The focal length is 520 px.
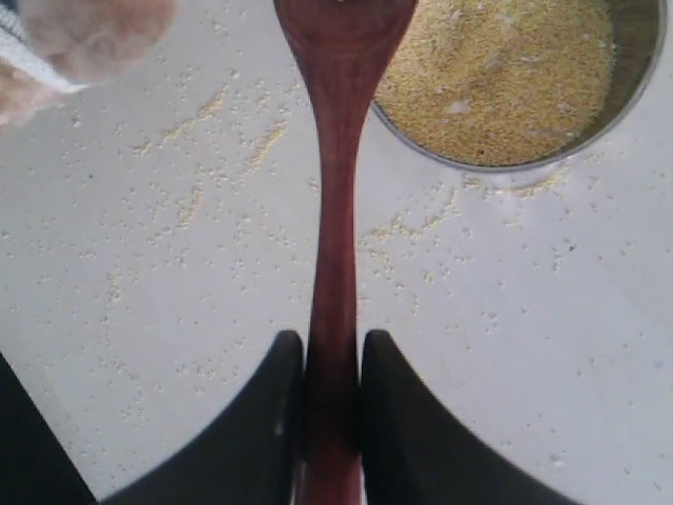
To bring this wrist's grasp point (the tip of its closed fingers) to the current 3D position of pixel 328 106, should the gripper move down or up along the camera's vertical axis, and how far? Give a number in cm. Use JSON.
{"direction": "up", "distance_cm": 6.0}

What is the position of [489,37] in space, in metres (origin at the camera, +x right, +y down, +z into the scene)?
(0.078, -0.097, 0.262)

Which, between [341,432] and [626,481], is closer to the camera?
[341,432]

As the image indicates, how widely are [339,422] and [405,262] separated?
221 mm

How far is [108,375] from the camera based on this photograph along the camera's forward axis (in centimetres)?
35.6

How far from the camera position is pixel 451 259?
0.31 m

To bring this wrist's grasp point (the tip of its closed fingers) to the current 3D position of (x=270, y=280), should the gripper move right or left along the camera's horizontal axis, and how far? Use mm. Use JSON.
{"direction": "left", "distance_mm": 40}

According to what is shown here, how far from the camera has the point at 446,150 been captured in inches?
10.09

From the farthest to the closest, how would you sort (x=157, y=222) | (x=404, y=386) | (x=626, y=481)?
(x=157, y=222), (x=626, y=481), (x=404, y=386)

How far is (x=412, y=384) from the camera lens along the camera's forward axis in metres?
0.09

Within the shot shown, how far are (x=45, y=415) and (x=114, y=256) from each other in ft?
0.41

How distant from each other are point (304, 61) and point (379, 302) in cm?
21.6

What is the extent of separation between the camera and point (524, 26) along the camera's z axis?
10.18 inches

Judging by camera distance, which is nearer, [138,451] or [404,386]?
[404,386]

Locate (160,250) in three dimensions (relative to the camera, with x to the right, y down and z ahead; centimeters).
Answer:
(-11.6, 1.4, 34.7)

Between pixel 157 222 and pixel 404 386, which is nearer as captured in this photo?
pixel 404 386

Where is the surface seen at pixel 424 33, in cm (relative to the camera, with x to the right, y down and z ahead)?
(4.6, -10.1, 26.6)

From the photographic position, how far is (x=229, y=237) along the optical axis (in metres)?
0.34

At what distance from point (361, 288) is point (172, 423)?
15.6cm

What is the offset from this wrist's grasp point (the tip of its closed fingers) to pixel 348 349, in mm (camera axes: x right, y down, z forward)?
(3, -9, -19)

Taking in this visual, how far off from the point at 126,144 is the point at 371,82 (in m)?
0.28

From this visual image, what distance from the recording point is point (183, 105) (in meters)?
0.34

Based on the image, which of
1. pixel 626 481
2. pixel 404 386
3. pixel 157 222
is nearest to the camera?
pixel 404 386

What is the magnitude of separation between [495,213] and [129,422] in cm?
27.5

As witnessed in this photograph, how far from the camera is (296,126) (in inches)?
12.84

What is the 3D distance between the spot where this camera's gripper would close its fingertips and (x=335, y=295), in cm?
2.5

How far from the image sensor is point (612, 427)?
0.29m
